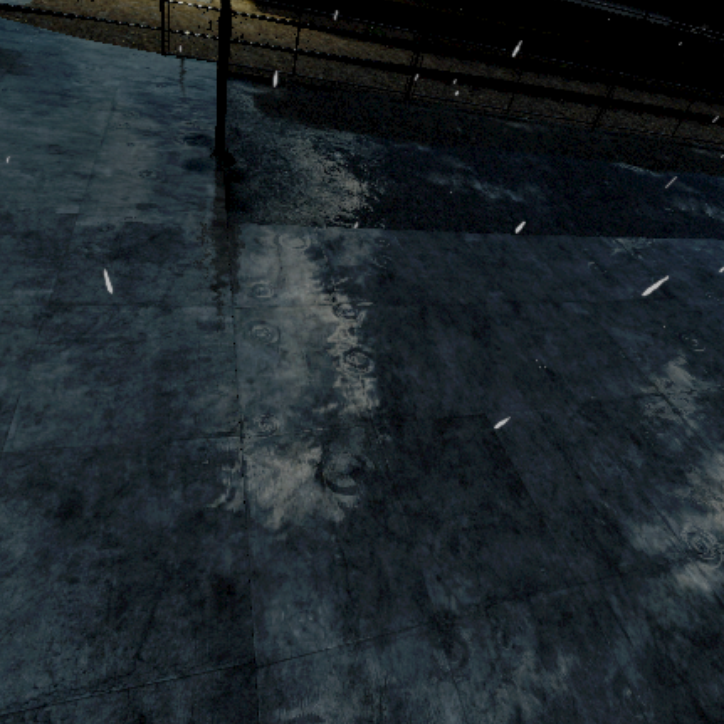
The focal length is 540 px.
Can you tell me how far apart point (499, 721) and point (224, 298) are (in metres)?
3.25

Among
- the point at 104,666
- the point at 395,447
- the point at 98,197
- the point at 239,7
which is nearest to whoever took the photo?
the point at 104,666

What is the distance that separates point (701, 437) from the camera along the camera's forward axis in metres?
4.23

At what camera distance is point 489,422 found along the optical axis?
12.8ft

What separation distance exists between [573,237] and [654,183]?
413cm

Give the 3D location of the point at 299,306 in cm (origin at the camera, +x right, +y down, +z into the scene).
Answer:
(-50, -47, 442)

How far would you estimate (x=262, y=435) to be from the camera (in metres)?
3.47

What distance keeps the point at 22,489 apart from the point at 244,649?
1421mm

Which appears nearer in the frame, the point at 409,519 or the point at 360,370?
the point at 409,519

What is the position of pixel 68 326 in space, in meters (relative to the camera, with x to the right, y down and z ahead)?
(-2.02, -0.26, 3.81)

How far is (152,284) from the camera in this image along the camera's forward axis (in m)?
4.28

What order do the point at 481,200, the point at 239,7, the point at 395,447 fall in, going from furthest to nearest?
the point at 239,7
the point at 481,200
the point at 395,447

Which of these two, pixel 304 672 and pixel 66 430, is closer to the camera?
pixel 304 672

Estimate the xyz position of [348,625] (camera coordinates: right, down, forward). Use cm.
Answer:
(-6, 127, 279)

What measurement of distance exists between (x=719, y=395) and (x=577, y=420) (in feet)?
5.38

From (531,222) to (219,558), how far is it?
6172mm

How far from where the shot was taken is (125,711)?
2.42 metres

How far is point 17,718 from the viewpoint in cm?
235

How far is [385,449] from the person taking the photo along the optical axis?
141 inches

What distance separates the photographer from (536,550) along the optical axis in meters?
3.27

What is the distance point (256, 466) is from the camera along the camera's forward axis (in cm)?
331

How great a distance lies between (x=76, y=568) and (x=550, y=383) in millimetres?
3383

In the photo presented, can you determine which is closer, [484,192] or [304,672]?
[304,672]
